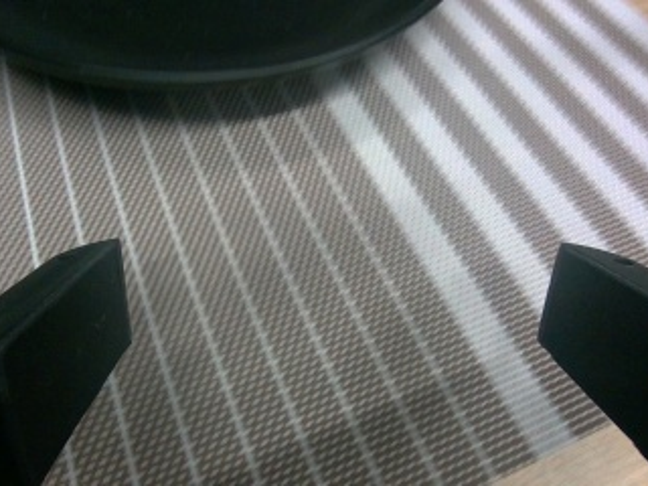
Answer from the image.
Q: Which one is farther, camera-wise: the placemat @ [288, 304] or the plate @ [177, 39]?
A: plate
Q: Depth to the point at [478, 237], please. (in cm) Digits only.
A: 13.6
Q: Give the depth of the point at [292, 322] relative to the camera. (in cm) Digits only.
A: 11.7
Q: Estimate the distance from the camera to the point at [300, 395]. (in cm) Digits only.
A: 10.8
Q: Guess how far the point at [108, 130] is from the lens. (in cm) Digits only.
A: 14.0
